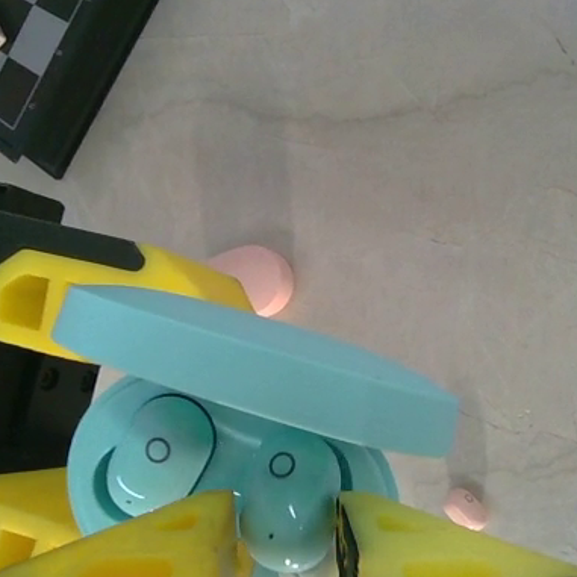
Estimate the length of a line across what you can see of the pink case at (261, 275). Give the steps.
True span ≈ 4.3 cm
Endpoints: (234, 248), (287, 302)
Span in pixels = √((287 − 234)² + (302 − 248)²) = 76 px
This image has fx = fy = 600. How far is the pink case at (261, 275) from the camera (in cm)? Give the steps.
Distance = focal length × true span ÷ span in pixels = 600 × 4.3 ÷ 76 = 33.9 cm
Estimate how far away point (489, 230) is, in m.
0.304
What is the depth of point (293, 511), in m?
0.089
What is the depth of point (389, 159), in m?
0.331
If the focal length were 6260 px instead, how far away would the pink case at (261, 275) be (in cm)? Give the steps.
Distance = focal length × true span ÷ span in pixels = 6260 × 4.3 ÷ 76 = 354.2 cm
